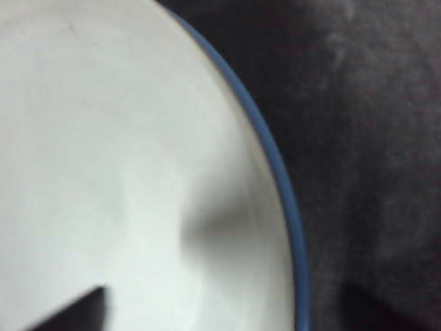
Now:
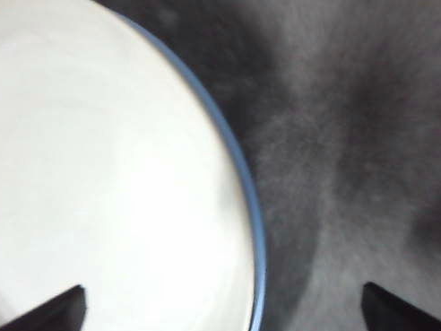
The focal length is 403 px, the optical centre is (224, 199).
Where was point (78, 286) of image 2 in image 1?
on the gripper
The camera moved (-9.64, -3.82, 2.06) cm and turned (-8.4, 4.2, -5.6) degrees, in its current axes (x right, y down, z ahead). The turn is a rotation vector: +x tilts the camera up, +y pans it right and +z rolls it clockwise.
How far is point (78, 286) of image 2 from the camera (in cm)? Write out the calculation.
Match in image 1: it moves with the camera, so can't triangulate
Depth by eye ~ 12.0 cm
